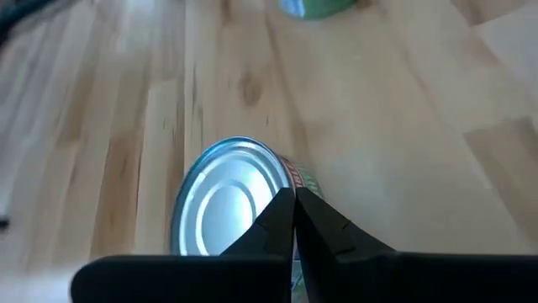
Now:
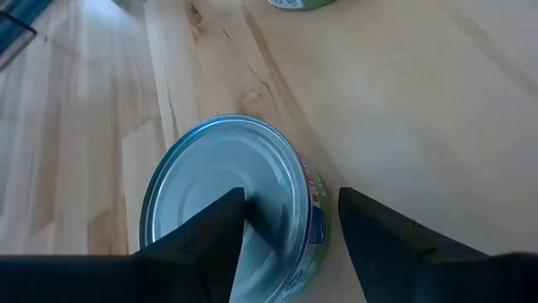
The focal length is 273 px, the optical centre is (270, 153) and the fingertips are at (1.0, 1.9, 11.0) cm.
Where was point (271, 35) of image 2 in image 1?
[281, 33]
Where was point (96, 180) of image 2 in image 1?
[122, 114]
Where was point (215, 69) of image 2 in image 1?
[234, 50]
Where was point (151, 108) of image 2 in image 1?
[178, 67]
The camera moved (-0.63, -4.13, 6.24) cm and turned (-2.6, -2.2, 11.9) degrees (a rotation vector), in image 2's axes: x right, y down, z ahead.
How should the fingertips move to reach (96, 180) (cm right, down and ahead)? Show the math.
Match in image 1: (122, 114)
Lens distortion: small
With the camera's turn undone = (122, 114) rotated by (2.6, 2.2, -11.9) degrees = (129, 132)
Shift in y = 132 − 180 = -48 px
Pixels from centre = 132 − 153 = -21 px
Depth = (focal length × move down − pixels from centre × move ahead) ÷ shift = (273 × (-4.13) − (-21) × 6.24) ÷ (-48) = (-1127.49 − (-131.04)) ÷ (-48) = -996.45 ÷ (-48) = 20.8 cm
Right of the camera = (x − centre x) × depth ÷ focal length = (96 − 270) × 20.8 ÷ 273 = -13.3 cm
Down from the camera = (y − centre y) × depth ÷ focal length = (180 − 153) × 20.8 ÷ 273 = 2.1 cm
From the fingertips = (right, down, depth) − fingertips = (-13.3, 2.1, 20.8) − (1.0, 1.9, 11.0) = (-14.3, 0.2, 9.8) cm
Between the fingers? no
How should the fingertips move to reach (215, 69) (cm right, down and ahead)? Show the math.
Match in image 1: (234, 50)
Lens distortion: small
With the camera's turn undone = (234, 50) rotated by (2.6, 2.2, -11.9) degrees = (222, 45)
Shift in y = 45 − 69 = -24 px
Pixels from centre = 45 − 153 = -108 px
Depth = (focal length × move down − pixels from centre × move ahead) ÷ shift = (273 × (-4.13) − (-108) × 6.24) ÷ (-24) = (-1127.49 − (-673.92)) ÷ (-24) = -453.57 ÷ (-24) = 18.9 cm
Right of the camera = (x − centre x) × depth ÷ focal length = (215 − 270) × 18.9 ÷ 273 = -3.8 cm
Down from the camera = (y − centre y) × depth ÷ focal length = (69 − 153) × 18.9 ÷ 273 = -5.8 cm
From the fingertips = (right, down, depth) − fingertips = (-3.8, -5.8, 18.9) − (1.0, 1.9, 11.0) = (-4.8, -7.7, 7.9) cm
Between the fingers? no
